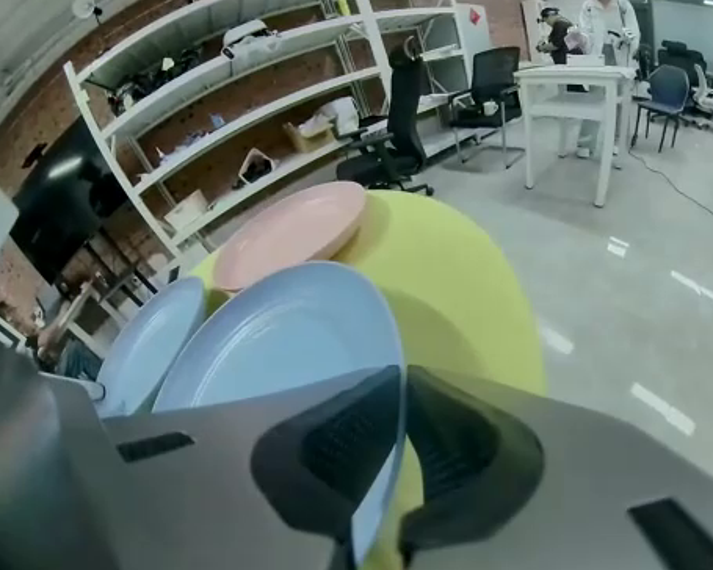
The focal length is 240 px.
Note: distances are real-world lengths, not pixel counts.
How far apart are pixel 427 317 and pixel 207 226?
2.445 m

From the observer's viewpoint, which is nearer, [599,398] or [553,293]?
[599,398]

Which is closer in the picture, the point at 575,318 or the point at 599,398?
the point at 599,398

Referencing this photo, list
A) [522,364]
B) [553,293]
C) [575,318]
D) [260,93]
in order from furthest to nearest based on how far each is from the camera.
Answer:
[260,93] > [553,293] > [575,318] > [522,364]

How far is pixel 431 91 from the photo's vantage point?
2.029 meters

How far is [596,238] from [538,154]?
1.224 metres

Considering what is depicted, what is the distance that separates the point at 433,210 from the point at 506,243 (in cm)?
105.1

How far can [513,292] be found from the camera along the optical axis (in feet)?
0.533

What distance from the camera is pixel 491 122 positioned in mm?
1313

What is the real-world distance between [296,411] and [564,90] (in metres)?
2.211

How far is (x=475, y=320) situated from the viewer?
0.163 m

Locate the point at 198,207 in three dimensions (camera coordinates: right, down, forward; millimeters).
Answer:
(-1123, -501, 1505)

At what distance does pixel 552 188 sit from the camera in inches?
45.55

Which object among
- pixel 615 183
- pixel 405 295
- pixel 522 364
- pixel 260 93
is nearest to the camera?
pixel 522 364

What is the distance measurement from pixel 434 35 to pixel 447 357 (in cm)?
299.7

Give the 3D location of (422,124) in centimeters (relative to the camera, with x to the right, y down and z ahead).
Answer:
(69.7, -184.9, 226.7)

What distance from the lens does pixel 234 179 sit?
1.937 m

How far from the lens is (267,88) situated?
1.638 m

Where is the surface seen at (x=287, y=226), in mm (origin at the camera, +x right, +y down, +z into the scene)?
(-120, -98, 401)

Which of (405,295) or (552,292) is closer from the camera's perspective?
(405,295)

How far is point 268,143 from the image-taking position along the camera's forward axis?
189.8 cm

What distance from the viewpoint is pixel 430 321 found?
7.08 inches

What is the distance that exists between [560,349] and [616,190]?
128.5 centimetres
